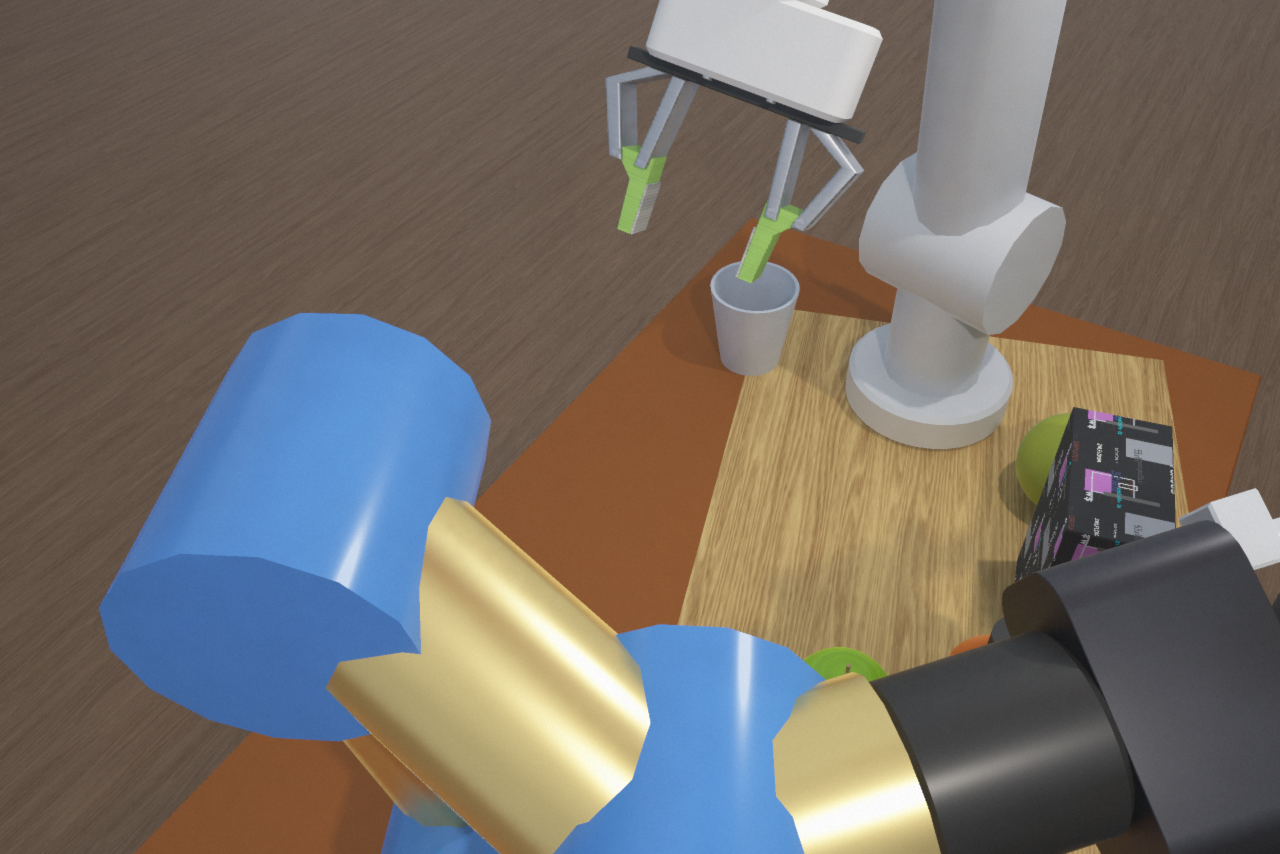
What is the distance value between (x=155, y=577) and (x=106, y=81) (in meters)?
3.730

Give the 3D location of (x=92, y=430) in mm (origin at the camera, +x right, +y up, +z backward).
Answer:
(-1168, -7, -2241)

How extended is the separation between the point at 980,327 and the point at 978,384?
0.105 metres

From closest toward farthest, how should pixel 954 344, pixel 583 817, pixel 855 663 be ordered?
pixel 583 817
pixel 855 663
pixel 954 344

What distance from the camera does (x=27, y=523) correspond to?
205.3 centimetres

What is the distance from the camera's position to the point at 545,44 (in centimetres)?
359.3

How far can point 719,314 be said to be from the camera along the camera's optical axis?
2.941ft

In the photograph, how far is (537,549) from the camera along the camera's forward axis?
79.4 cm

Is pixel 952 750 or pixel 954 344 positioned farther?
pixel 954 344

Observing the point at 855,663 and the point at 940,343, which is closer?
the point at 855,663

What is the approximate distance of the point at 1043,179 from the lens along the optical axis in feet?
9.553

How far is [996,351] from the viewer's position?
0.898 metres

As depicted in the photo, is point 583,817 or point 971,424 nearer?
point 583,817

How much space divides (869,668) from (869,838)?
356mm

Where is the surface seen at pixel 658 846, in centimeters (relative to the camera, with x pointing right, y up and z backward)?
(0.5, -11.3, -28.4)

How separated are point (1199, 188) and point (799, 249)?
229.9cm

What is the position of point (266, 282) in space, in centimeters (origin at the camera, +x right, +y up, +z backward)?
(-93.1, 36.0, -261.9)

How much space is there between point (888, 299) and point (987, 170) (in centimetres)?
31.0

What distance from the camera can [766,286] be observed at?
0.933 metres

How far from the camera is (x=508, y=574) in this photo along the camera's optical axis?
327 mm

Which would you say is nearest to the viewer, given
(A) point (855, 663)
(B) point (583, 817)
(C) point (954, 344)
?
(B) point (583, 817)

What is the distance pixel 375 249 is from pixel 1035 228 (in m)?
2.220

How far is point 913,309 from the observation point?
816 millimetres
